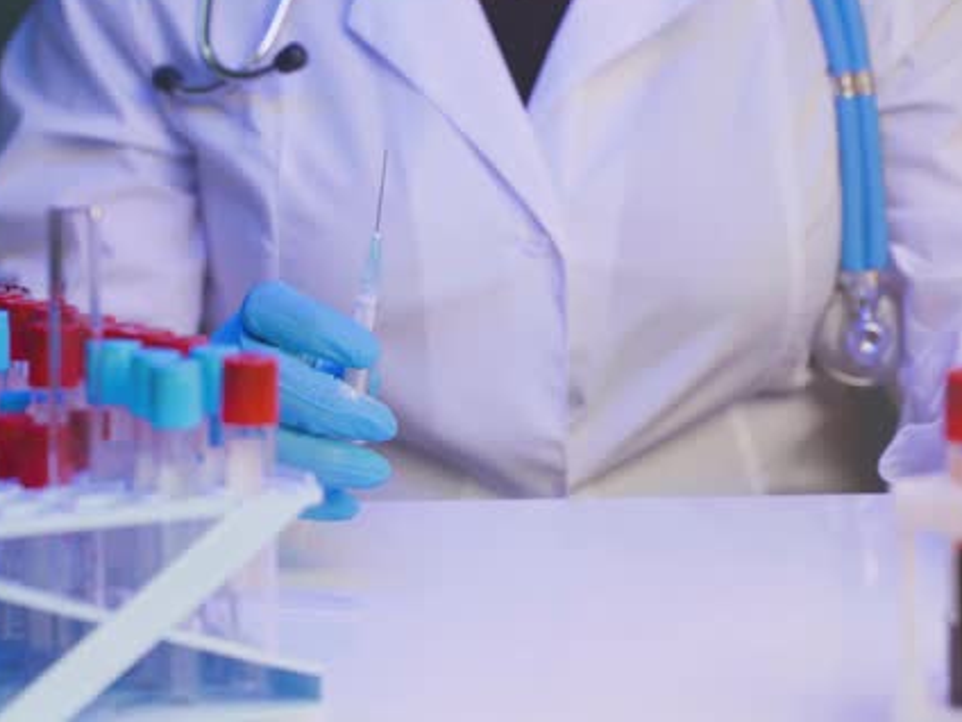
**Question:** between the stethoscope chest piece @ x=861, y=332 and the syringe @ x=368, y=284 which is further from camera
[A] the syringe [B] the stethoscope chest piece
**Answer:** B

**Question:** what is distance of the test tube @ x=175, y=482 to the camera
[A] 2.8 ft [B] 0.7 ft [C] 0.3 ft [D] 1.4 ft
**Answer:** A

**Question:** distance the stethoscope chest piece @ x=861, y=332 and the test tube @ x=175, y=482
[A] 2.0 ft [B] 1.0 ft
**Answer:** A

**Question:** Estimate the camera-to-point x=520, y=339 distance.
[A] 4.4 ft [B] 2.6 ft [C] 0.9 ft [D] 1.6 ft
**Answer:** A

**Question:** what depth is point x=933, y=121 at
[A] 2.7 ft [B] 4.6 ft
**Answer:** B

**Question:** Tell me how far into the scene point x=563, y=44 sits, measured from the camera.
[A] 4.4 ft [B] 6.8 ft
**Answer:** A

